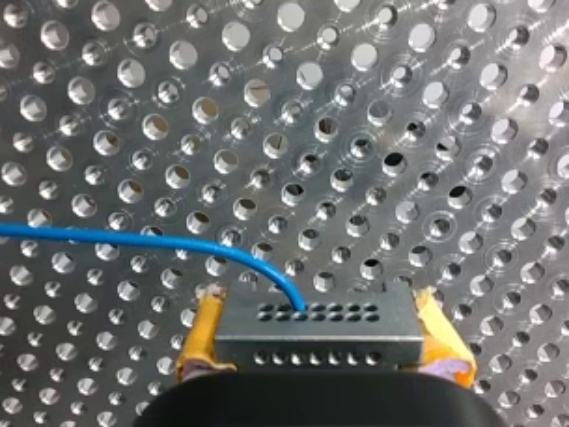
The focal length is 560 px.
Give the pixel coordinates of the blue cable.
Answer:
(96, 239)

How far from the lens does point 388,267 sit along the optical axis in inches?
8.85

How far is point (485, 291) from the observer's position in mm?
226

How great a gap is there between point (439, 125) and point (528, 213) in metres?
0.05

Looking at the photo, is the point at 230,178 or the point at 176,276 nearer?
the point at 230,178

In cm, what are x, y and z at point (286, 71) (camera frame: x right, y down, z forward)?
(0.1, -5.0, 20.0)

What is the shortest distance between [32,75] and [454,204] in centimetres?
16.2

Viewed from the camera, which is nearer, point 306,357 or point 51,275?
point 306,357

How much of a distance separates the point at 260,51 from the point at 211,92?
23 millimetres

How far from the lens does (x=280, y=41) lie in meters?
0.20

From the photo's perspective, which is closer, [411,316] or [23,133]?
[411,316]

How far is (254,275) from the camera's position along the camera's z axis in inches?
9.17

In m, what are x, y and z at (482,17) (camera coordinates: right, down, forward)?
(0.066, -0.065, 0.188)

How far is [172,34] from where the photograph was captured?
198 mm

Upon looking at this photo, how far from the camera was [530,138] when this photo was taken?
201 mm

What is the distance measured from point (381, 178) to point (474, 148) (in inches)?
1.39

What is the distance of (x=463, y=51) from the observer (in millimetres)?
192

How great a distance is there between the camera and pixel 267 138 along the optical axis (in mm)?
209
